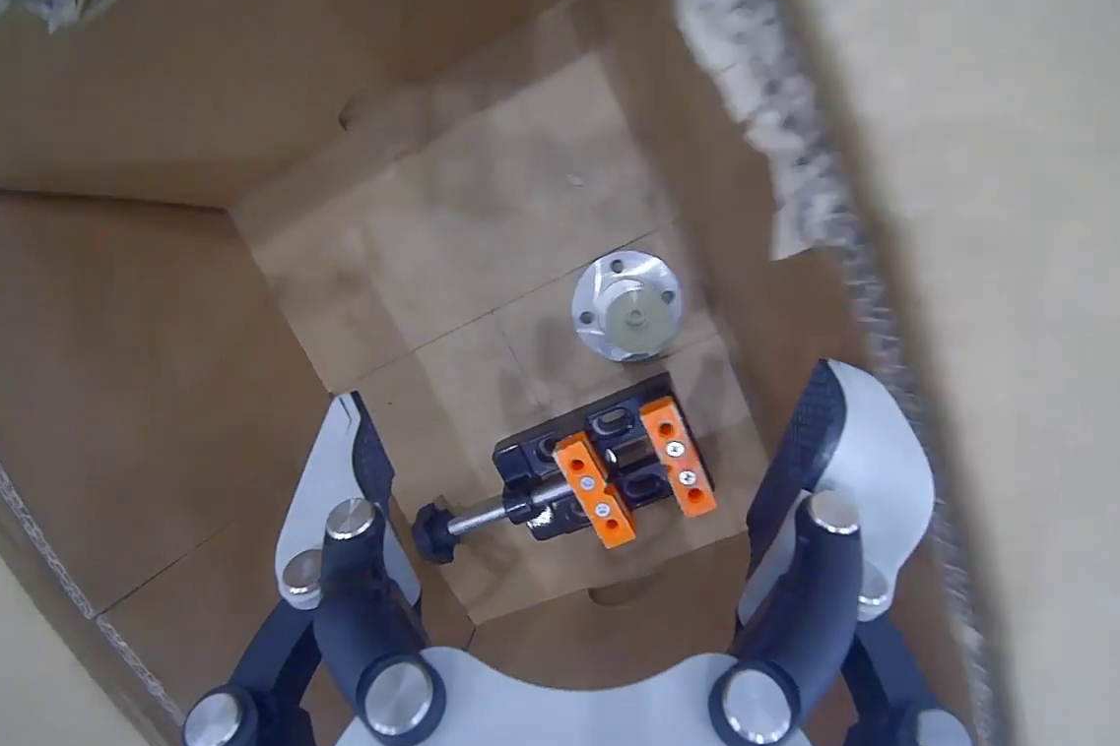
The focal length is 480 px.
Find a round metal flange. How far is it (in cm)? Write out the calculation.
Location: (631, 314)
Edge pixels: (571, 301), (683, 312)
Size in the image = sqrt((683 - 571)**2 + (312 - 301)**2) = 113 px
Actual size ~ 5.7 cm
Distance from the camera = focal length * actual size / size in the image = 480 * 5.7 / 113 = 24.2 cm
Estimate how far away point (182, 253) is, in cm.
21.4
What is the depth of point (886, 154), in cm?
8.3
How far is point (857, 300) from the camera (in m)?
0.101
